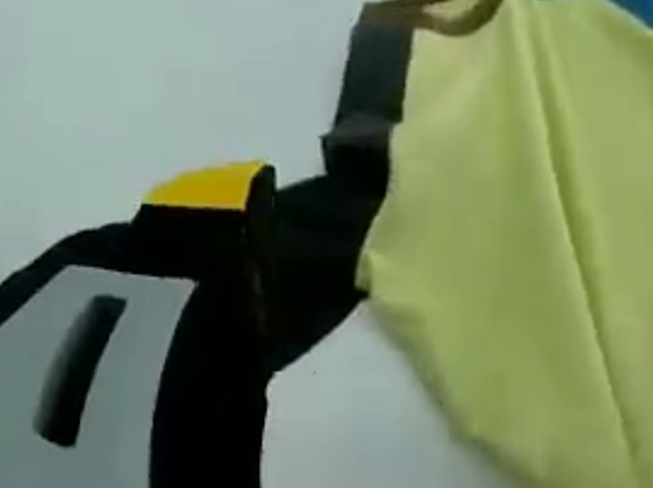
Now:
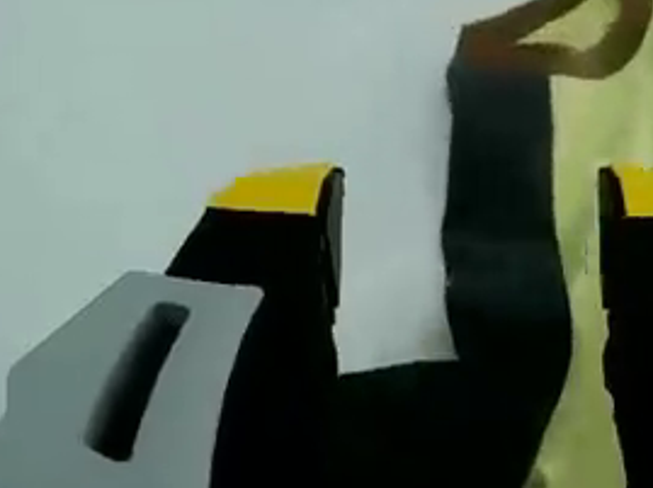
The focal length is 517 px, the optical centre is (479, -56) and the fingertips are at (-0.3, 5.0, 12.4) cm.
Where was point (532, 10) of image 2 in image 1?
out of view
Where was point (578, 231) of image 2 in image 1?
[412, 157]
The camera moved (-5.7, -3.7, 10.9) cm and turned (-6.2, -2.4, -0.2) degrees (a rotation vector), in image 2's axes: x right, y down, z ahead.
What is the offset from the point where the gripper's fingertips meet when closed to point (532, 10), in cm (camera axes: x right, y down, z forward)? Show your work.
Same point in image 1: out of view, so can't triangulate
Estimated depth ≈ 27.3 cm
Right of the camera = (x − centre x) × depth / focal length = (532 − 479) × 27.3 / 517 = 2.8 cm
Down from the camera = (y − centre y) × depth / focal length = (10 − (-56)) × 27.3 / 517 = 3.5 cm
From the fingertips = (right, down, depth) − fingertips = (2.8, 3.5, 27.3) − (-0.3, 5.0, 12.4) = (3.1, -1.5, 14.9) cm
Between the fingers? no
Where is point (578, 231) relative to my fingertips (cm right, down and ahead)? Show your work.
Same point in image 1: (412, 157)
Lens distortion: too large to triangulate
Estimated depth ≈ 16.6 cm
Right of the camera ≈ 3.6 cm
Down from the camera ≈ 10.5 cm
From the fingertips = (right, down, depth) − fingertips = (3.6, 10.5, 16.6) − (-0.3, 5.0, 12.4) = (3.9, 5.5, 4.2) cm
Between the fingers? no
